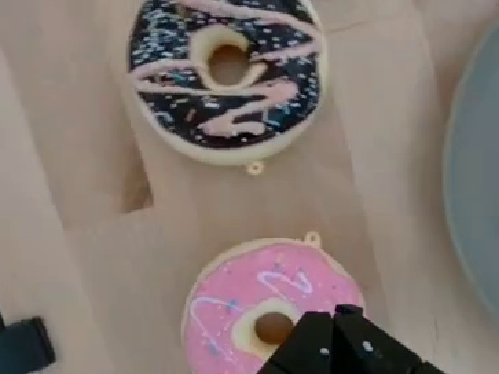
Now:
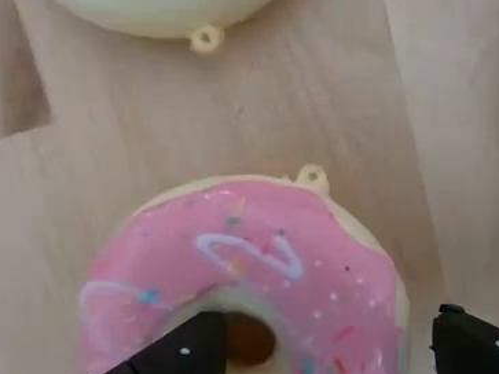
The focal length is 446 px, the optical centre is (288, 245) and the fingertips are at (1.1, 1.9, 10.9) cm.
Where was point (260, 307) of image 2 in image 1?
[290, 309]
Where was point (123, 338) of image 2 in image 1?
[217, 328]
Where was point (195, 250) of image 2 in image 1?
[257, 280]
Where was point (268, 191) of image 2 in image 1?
[293, 248]
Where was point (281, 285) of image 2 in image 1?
[301, 297]
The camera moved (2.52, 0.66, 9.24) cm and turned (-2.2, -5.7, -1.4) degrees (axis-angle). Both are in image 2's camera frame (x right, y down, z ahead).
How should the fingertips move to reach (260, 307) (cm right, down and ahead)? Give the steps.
In image 1: (290, 309)
Lens distortion: small
With the camera's turn undone = (290, 309) rotated by (2.2, 5.7, 1.4) degrees = (333, 292)
Parallax in x = 333 - 260 = 73 px
Pixels from centre = 333 - 288 = 45 px
Depth = (focal length × move right - pixels from centre × move ahead) / parallax = (446 × 2.52 - 45 × 9.24) / 73 = (1123.92 - 415.8) / 73 = 708.12 / 73 = 9.7 cm
Right of the camera = (x - centre x) × depth / focal length = (260 - 288) × 9.7 / 446 = -0.6 cm
Down from the camera = (y - centre y) × depth / focal length = (307 - 245) × 9.7 / 446 = 1.3 cm
From the fingertips = (right, down, depth) - fingertips = (-0.6, 1.3, 9.7) - (1.1, 1.9, 10.9) = (-1.7, -0.6, -1.2) cm
Would the fingertips close on that exact spot? yes
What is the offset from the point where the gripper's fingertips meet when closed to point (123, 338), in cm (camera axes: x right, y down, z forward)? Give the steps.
In image 1: (217, 328)
Lens distortion: small
With the camera's turn undone = (217, 328) rotated by (2.2, 5.7, 1.4) degrees = (260, 308)
Parallax in x = 260 - 123 = 137 px
Pixels from centre = 260 - 288 = -28 px
Depth = (focal length × move right - pixels from centre × move ahead) / parallax = (446 × 2.52 - (-28) × 9.24) / 137 = (1123.92 - (-258.72)) / 137 = 1382.64 / 137 = 10.1 cm
Right of the camera = (x - centre x) × depth / focal length = (123 - 288) × 10.1 / 446 = -3.7 cm
Down from the camera = (y - centre y) × depth / focal length = (338 - 245) × 10.1 / 446 = 2.1 cm
From the fingertips = (right, down, depth) - fingertips = (-3.7, 2.1, 10.1) - (1.1, 1.9, 10.9) = (-4.8, 0.2, -0.8) cm
Would the fingertips close on that exact spot? maybe
